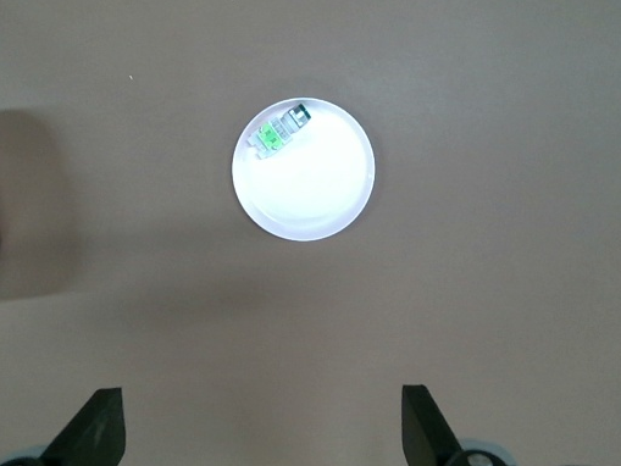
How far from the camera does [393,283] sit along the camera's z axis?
0.657m

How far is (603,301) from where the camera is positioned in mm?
665

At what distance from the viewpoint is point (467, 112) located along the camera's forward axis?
61.9 cm

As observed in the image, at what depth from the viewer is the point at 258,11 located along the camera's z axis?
23.35 inches

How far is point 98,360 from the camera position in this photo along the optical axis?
67.0 centimetres

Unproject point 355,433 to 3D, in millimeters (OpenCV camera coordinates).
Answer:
(65, 293, 695)

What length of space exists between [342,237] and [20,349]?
1.611 ft

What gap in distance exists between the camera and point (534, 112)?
620mm

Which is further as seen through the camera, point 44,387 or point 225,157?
point 44,387

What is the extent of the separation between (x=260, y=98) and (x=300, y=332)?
32.5 centimetres

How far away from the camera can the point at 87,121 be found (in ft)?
2.011

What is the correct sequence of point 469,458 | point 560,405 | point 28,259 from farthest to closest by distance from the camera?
point 560,405 → point 28,259 → point 469,458

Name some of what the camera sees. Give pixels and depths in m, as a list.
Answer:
- pink plate (304, 181): 0.629 m

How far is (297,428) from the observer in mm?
693

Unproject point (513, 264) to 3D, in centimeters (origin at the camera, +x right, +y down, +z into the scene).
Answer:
(27.7, 4.2, 65.4)

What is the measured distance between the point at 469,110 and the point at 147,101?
422 millimetres

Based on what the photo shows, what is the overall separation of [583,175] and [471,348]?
0.914 ft

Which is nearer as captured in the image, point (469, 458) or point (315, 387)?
point (469, 458)
